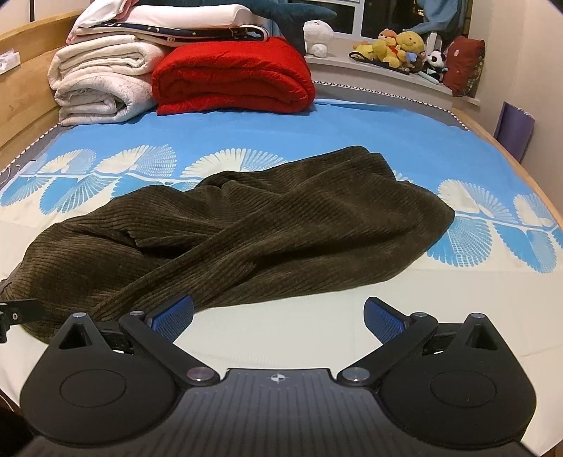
distance from camera to the spot at pixel (x=344, y=181)?
=> 17.7 in
Report the depth difference of the spot at pixel (x=299, y=51) with respect to the spot at pixel (x=205, y=279).
=> 19.6 in
How far back from the lens is the spot at pixel (x=295, y=150)?
=> 25.6 in
what is distance of the spot at pixel (x=482, y=148) to the camera
=> 31.0 in
How far does the spot at pixel (x=276, y=133) sit from the spot at pixel (x=482, y=148)?
=> 32.9 in
Could you tell me how far apart the spot at pixel (x=295, y=150) and the spot at pixel (x=344, y=181) really are?
=> 9.7 in
